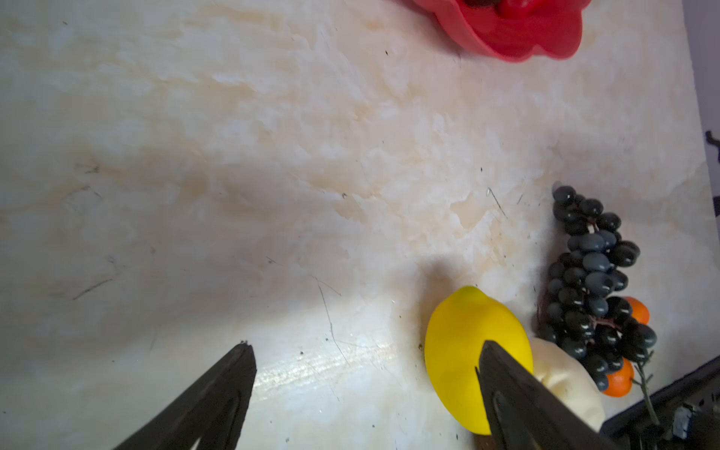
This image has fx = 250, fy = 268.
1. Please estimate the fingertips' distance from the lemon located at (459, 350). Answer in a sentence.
Distance from the claw tips to the lemon located at (459, 350) is estimated at 0.091 m.
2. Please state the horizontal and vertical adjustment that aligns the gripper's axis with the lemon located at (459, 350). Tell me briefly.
It's 0.060 m to the right and 0.053 m down.
